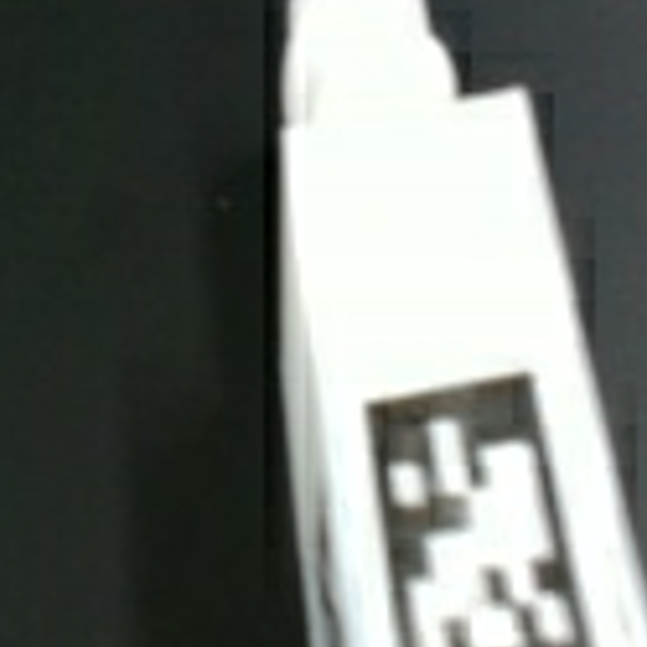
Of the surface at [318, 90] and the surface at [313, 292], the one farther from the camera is the surface at [318, 90].
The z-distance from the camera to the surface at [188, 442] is 118 millimetres.
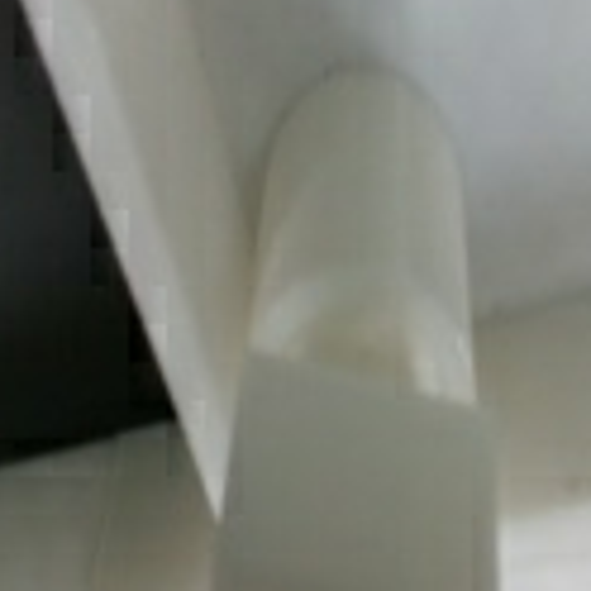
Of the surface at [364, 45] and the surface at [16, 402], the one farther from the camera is the surface at [16, 402].
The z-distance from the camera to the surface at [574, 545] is 116 millimetres.
